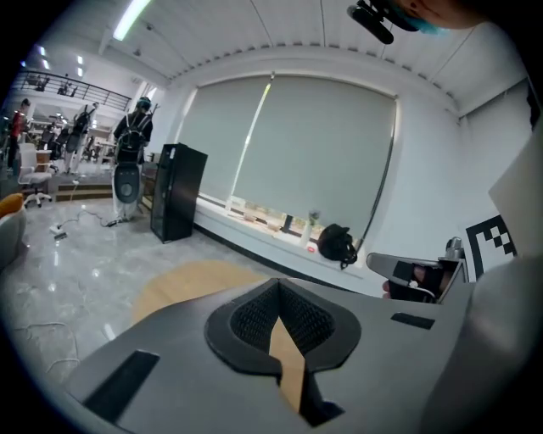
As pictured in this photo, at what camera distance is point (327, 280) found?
122.6 cm

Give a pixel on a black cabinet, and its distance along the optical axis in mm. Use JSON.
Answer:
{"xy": [176, 204], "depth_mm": 1145}

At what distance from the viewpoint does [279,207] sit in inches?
59.31

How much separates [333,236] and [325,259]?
253 millimetres

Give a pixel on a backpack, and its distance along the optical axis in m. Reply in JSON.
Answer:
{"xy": [337, 245], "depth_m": 1.117}

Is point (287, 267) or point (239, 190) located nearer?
point (287, 267)

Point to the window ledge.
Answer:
(255, 230)

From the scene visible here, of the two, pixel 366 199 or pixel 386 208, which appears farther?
pixel 366 199

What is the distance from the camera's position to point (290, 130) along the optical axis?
1.36m

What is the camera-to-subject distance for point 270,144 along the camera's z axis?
1448 millimetres

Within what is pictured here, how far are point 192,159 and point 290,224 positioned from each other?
4.293 feet

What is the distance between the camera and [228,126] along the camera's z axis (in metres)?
1.58

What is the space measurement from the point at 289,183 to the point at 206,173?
1.29 metres

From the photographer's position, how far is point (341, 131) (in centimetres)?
120.3

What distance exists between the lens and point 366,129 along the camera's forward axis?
1.11 m

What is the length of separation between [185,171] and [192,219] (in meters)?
0.57

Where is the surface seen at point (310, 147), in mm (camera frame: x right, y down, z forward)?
(395, -783, 1325)

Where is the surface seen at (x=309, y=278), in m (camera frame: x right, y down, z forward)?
(0.357, 0.660, 1.285)

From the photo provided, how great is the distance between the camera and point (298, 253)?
4.200ft

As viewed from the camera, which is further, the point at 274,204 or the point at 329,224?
the point at 274,204
